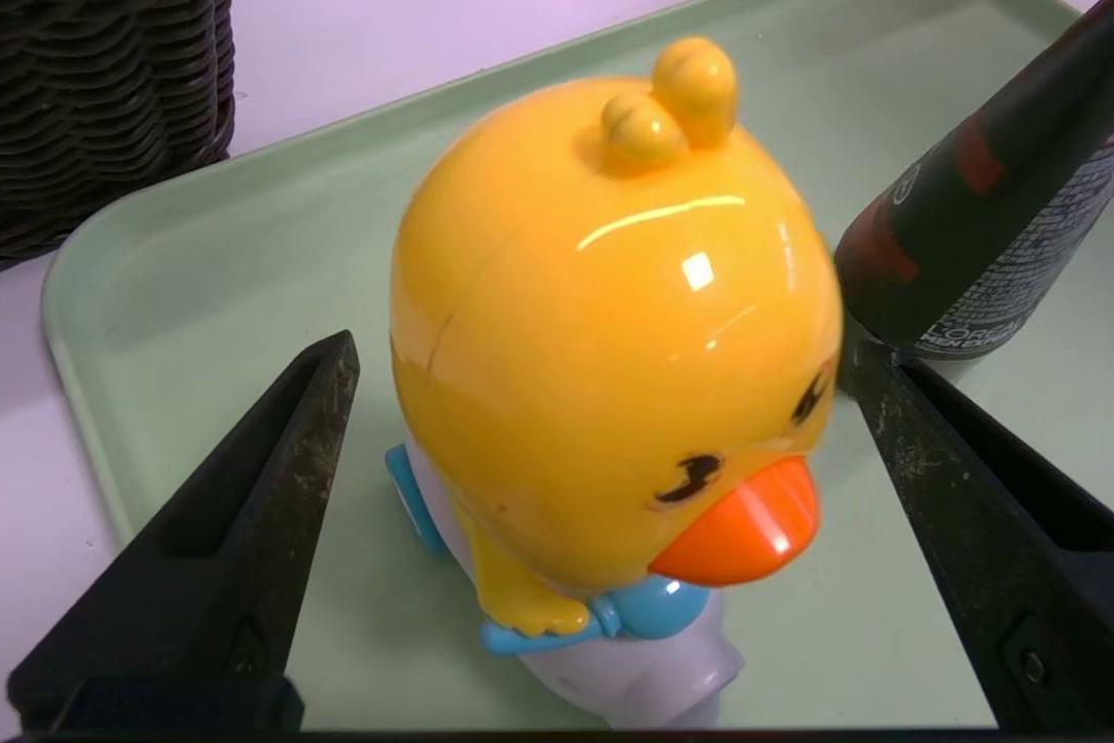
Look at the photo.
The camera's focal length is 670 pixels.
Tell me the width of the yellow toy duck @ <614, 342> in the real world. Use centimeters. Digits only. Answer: 4.7
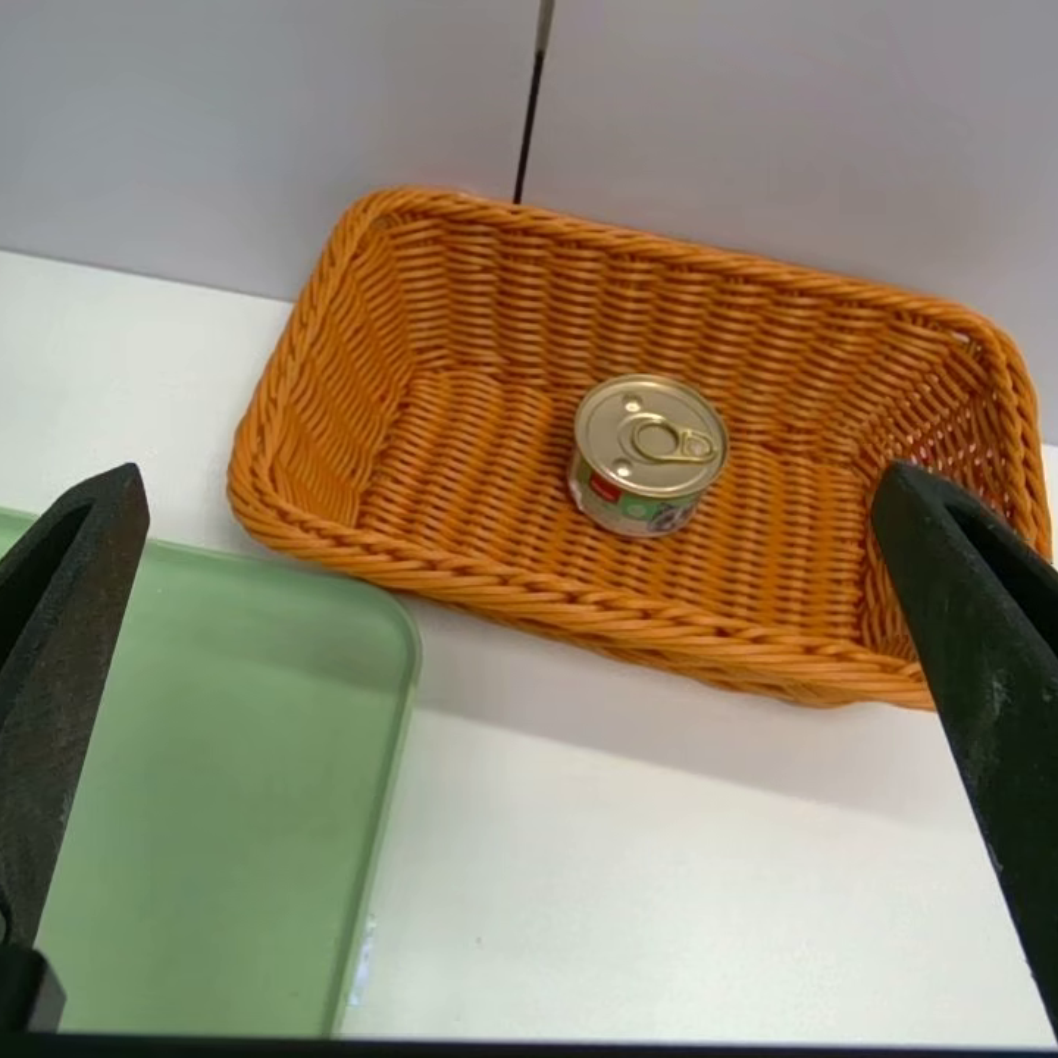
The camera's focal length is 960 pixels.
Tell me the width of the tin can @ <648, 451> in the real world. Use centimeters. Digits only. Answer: 6.5
